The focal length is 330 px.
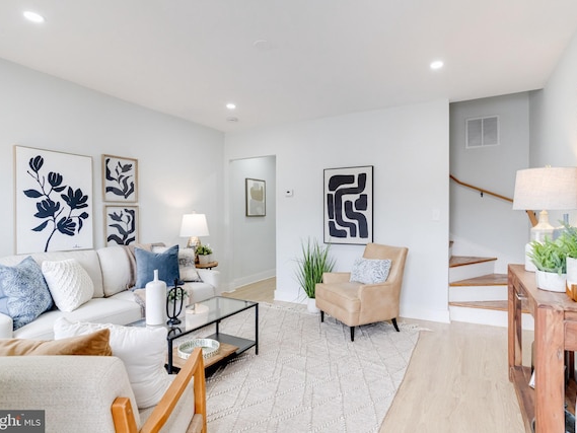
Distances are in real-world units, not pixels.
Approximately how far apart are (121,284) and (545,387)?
11.1 feet

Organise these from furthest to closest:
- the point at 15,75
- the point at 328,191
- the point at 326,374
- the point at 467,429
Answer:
the point at 328,191 → the point at 15,75 → the point at 326,374 → the point at 467,429

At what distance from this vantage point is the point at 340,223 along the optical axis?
4.23m

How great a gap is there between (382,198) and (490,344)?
1885mm

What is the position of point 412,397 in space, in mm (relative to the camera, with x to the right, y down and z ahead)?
(829, 1206, 2165)

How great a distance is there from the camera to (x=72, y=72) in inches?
121

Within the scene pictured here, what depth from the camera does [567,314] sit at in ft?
4.24

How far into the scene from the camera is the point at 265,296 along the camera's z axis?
4.89 meters

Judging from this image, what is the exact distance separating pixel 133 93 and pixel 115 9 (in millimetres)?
1584

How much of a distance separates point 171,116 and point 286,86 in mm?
1840

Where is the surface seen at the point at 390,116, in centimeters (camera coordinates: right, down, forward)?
(125, -122, 395)

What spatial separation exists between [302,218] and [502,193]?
8.62ft

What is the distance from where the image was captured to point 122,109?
3.80 metres

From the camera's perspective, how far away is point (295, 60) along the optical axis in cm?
275

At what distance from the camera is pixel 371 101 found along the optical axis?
376cm

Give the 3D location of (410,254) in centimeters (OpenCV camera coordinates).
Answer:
(145, 45, 384)

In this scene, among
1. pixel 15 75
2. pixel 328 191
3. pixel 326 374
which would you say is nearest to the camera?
pixel 326 374

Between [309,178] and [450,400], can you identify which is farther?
[309,178]

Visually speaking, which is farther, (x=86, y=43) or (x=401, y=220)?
(x=401, y=220)

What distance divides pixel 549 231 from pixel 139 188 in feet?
13.1

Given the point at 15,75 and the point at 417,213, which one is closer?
the point at 15,75

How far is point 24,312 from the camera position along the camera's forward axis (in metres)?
2.36

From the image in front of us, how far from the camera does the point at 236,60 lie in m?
2.77
